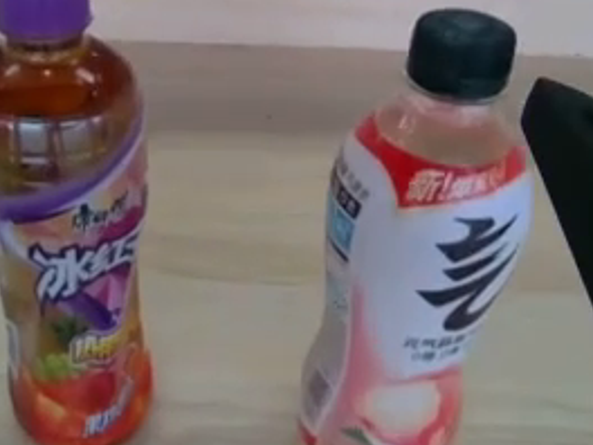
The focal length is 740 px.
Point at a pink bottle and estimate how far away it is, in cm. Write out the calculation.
Pixel: (418, 248)
Edges: (327, 224), (518, 251)
Apparent span = √((518 − 327)² + (251 − 224)²) = 193 px
Real span ≈ 6.2 cm
Depth = focal length × real span ÷ apparent span = 740 × 6.2 ÷ 193 = 23.8 cm
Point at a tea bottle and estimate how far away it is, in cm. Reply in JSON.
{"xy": [64, 205], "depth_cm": 23.3}
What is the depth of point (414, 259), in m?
0.235
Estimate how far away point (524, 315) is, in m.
0.419
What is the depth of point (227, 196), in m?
0.491
